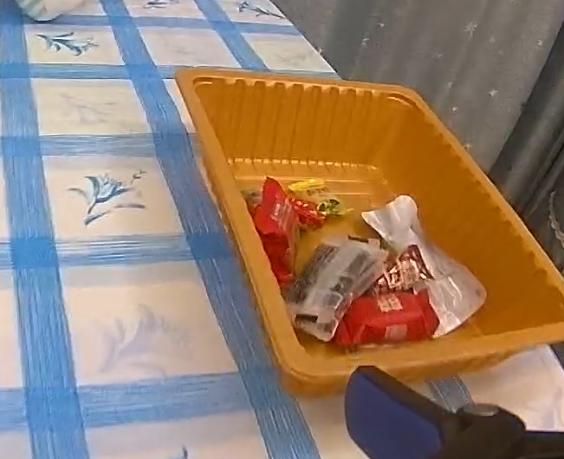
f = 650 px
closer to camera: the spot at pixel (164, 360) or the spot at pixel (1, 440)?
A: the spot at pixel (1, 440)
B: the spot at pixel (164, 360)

A: the spot at pixel (1, 440)

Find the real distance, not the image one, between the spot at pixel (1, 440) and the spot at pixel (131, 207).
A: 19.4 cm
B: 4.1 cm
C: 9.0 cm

A: 19.4 cm

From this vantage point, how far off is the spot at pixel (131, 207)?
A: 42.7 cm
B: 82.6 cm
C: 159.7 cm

A: 42.7 cm

